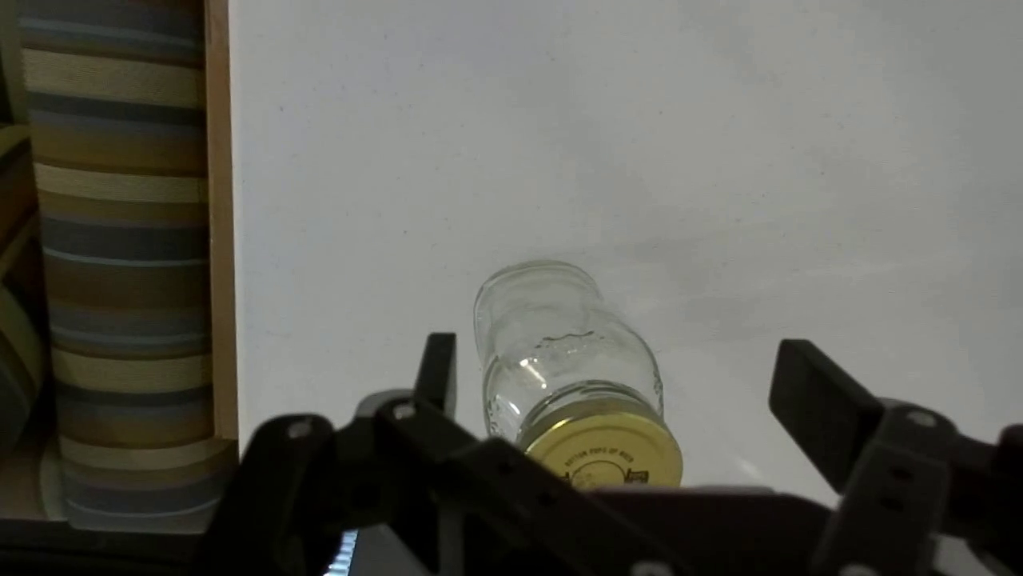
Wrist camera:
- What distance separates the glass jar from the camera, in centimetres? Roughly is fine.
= 23
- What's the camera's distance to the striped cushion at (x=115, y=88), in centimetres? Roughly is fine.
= 37
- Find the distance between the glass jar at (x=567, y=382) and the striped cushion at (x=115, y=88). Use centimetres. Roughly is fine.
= 34
